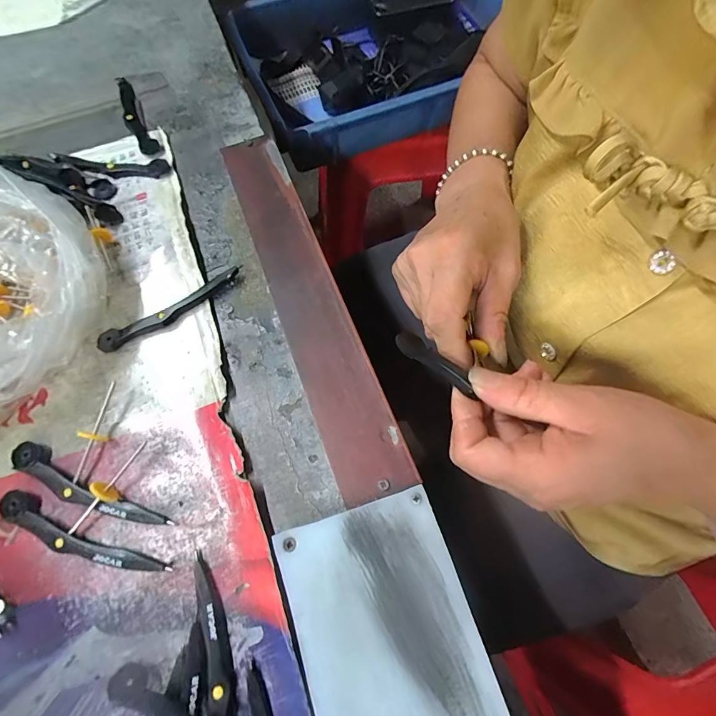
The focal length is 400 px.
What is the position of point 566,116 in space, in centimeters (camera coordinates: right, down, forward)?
(11.8, -13.7, 22.6)

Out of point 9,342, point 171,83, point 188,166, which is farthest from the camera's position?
point 171,83

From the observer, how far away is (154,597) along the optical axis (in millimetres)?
232

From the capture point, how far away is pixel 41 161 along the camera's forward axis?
345mm

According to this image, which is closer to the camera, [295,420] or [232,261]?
[295,420]

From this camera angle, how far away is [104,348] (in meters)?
0.288

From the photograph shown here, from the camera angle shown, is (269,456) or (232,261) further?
(232,261)

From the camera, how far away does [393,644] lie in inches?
8.43

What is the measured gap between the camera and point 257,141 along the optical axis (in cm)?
35.8

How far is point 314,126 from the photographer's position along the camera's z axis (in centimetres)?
48.9

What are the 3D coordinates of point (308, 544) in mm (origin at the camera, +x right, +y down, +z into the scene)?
(-29, 110, 235)

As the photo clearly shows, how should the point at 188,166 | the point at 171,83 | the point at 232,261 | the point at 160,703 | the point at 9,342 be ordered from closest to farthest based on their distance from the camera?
the point at 160,703, the point at 9,342, the point at 232,261, the point at 188,166, the point at 171,83

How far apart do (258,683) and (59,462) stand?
0.608ft

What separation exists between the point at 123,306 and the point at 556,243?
311mm

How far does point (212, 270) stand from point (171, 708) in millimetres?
272

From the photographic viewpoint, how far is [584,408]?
0.193 metres

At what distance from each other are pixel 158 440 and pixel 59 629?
0.112 meters

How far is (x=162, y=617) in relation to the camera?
228 millimetres

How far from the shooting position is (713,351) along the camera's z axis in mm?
197

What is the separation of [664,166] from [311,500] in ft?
0.855

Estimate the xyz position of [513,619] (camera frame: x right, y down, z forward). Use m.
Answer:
(0.180, 0.304, 0.462)

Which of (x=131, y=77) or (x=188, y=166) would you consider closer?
(x=188, y=166)

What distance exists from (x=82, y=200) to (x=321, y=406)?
267 mm
